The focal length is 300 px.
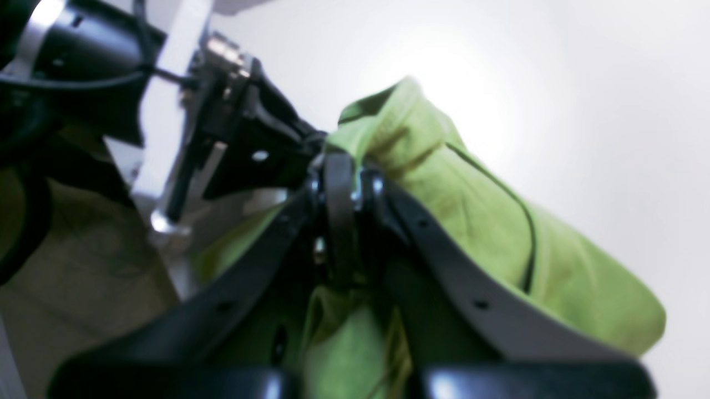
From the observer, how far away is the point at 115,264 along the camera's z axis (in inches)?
43.39

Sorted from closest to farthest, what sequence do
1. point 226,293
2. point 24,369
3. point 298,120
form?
point 226,293
point 298,120
point 24,369

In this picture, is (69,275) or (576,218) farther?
(69,275)

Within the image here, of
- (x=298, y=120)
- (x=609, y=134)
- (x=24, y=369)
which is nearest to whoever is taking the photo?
(x=298, y=120)

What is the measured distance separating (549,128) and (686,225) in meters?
0.099

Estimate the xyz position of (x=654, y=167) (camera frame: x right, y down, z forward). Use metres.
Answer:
(0.195, -0.022, 0.196)

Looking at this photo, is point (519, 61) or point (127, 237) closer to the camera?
point (519, 61)

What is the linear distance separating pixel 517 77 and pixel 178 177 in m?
0.228

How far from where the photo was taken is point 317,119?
0.733 ft

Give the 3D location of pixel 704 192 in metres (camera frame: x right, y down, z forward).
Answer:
(0.222, -0.005, 0.189)

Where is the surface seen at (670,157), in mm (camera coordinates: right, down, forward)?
(207, -28, 197)

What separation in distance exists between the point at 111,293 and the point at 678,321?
141.9 cm

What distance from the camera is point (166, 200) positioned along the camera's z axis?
0.107 metres

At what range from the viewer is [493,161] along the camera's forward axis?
0.205m

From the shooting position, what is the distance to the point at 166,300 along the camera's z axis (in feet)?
3.468

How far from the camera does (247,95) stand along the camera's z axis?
126mm

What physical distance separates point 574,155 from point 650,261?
7.7cm

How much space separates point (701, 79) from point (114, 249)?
1481 mm

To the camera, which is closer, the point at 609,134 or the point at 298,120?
the point at 298,120

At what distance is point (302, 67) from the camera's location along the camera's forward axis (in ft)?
0.775

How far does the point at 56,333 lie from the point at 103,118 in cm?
141.6

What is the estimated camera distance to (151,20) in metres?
0.258

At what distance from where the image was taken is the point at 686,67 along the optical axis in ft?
0.695
